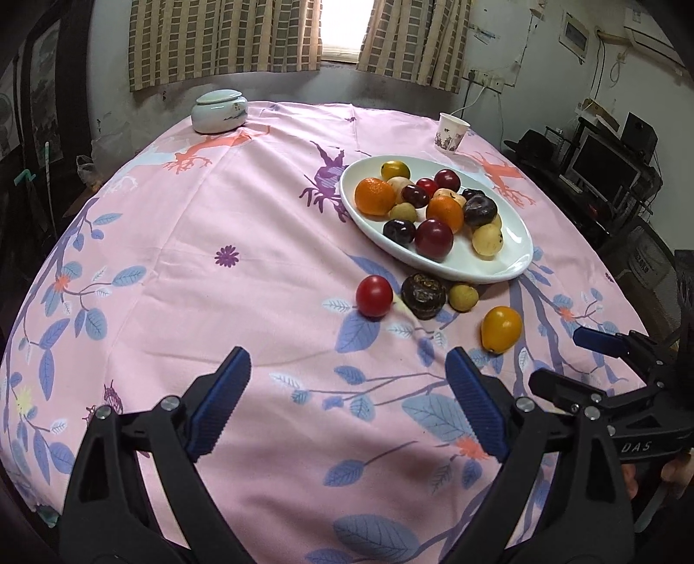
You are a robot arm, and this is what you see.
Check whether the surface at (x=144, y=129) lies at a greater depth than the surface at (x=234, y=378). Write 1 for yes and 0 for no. 1
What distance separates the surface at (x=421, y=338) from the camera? Approximately 0.202 meters.
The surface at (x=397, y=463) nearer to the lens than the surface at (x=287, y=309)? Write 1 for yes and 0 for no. 1
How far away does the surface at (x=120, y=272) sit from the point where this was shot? I'd estimate 0.201 meters.
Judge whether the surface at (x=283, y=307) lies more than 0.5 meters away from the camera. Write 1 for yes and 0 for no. 0
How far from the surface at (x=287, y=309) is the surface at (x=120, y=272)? Best guess: 0.189 meters.
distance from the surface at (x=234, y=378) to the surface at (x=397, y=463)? Just about 0.109 meters.
